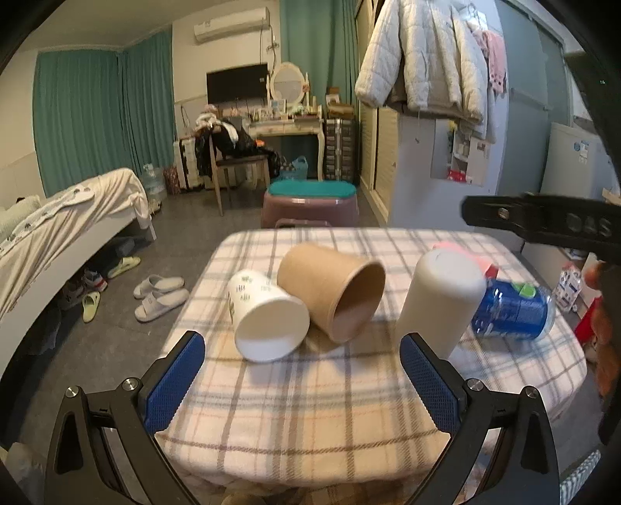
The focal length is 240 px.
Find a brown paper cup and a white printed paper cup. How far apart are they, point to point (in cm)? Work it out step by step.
Brown paper cup: at (333, 289), depth ≈ 19.7 cm
White printed paper cup: at (268, 316), depth ≈ 20.1 cm
Gap across the image ≈ 6.0 cm
Depth gap = 20.1 - 19.7 = 0.4 cm
Total distance = √(gap across the image² + depth gap²) = √(6.0² + 0.4²) = 6.0 cm
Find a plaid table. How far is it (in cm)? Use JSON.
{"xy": [310, 408], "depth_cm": 17.8}
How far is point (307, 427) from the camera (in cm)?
16.4
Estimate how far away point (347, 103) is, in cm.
212.7
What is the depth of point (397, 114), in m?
0.953
